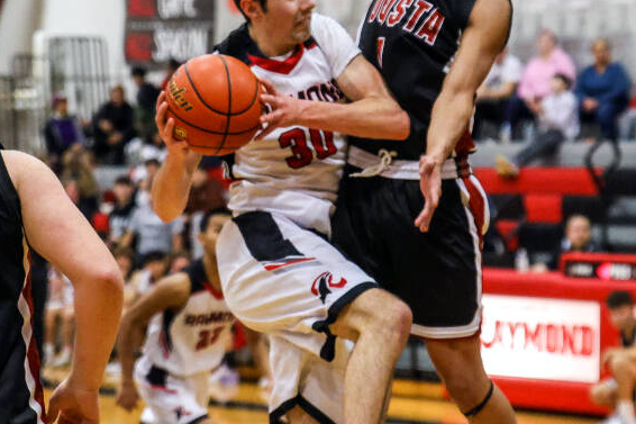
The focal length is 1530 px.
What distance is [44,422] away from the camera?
2.95 m

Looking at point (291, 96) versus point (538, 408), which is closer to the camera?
point (291, 96)

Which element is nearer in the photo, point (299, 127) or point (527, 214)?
point (299, 127)

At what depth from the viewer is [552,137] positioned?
15.1 m

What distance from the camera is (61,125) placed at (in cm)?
1982

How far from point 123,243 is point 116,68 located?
8.11 meters

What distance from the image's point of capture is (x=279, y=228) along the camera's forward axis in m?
4.32

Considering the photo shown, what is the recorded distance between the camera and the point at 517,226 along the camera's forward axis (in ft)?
46.0

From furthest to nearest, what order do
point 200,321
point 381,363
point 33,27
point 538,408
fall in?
point 33,27
point 538,408
point 200,321
point 381,363

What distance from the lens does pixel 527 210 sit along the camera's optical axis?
14460mm

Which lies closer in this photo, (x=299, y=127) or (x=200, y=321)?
(x=299, y=127)

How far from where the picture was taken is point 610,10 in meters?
16.4

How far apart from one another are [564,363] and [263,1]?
26.8 ft

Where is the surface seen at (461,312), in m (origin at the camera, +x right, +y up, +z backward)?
(0.40, -0.28, -4.29)

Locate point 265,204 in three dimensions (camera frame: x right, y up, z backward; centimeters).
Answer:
(-15, 2, -443)

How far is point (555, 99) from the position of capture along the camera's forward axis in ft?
51.0

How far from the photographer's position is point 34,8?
2317cm

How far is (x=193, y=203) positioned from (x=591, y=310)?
4680 millimetres

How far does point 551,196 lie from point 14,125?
9603mm

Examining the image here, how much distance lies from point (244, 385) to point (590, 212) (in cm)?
363

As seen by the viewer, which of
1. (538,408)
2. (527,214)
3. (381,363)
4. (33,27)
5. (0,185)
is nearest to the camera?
(0,185)

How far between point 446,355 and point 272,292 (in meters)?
0.53

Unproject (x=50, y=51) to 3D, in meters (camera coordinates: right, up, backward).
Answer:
(-3.92, 2.35, -22.33)
